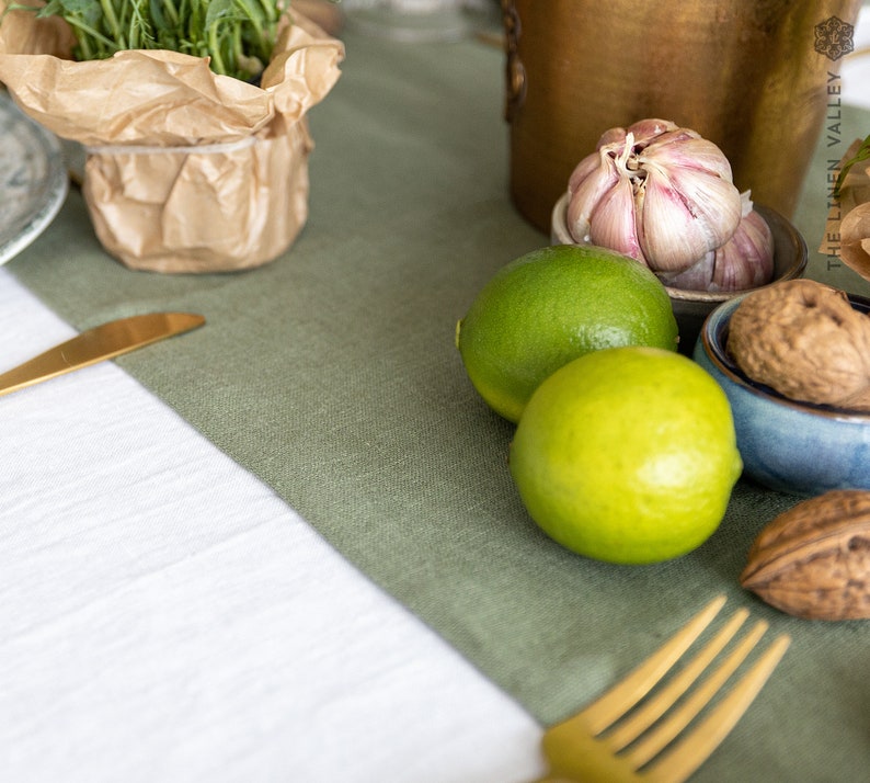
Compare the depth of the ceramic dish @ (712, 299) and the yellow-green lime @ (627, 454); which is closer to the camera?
I'd say the yellow-green lime.
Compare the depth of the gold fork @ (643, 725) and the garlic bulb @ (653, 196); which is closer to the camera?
I'd say the gold fork.
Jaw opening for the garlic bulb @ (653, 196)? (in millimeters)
Around 49 millimeters across.
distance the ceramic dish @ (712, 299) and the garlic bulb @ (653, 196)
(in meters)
Roughly 0.034 meters in a straight line.
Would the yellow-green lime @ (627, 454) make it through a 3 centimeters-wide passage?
No
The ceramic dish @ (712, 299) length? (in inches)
3.0 inches end to end.
